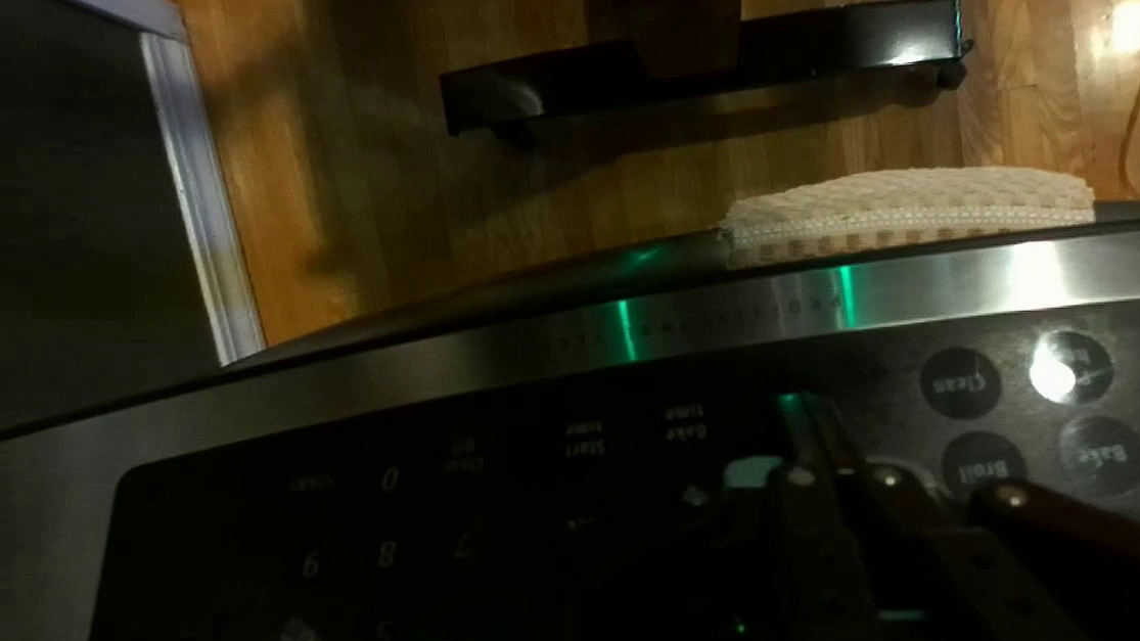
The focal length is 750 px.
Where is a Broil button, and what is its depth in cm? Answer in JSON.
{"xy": [978, 460], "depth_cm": 17.2}
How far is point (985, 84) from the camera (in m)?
0.98
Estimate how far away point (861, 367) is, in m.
0.18
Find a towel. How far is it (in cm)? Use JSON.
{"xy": [910, 215], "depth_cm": 32.4}
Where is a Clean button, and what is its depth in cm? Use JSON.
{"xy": [959, 382], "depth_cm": 18.0}
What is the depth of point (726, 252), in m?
0.33
